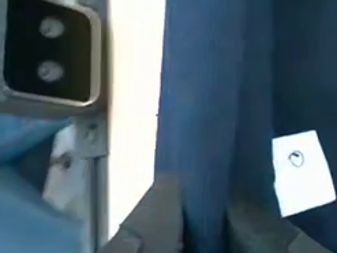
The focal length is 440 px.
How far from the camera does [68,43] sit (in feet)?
0.576

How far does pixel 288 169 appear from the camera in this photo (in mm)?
120

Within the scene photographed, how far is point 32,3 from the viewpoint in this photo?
0.166 m

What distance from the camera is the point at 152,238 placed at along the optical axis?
70 mm

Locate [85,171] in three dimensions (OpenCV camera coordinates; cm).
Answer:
(-3.6, 1.9, 19.2)

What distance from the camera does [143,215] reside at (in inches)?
3.10

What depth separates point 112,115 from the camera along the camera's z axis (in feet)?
0.598

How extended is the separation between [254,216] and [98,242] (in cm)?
11.6

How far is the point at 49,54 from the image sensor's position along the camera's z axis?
0.552 feet

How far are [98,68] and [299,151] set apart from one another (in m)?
0.096

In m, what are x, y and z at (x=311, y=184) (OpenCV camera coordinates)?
(0.037, 0.015, 0.116)

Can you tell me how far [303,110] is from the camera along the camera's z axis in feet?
0.395
